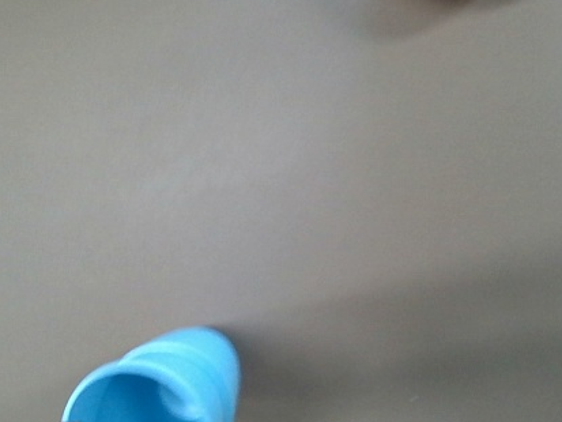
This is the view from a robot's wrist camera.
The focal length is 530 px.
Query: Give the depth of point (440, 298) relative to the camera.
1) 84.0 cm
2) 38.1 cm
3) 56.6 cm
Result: 2
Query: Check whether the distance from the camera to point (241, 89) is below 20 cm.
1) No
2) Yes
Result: 1
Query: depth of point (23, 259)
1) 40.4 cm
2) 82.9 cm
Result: 1
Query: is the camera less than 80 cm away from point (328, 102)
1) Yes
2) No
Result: 1
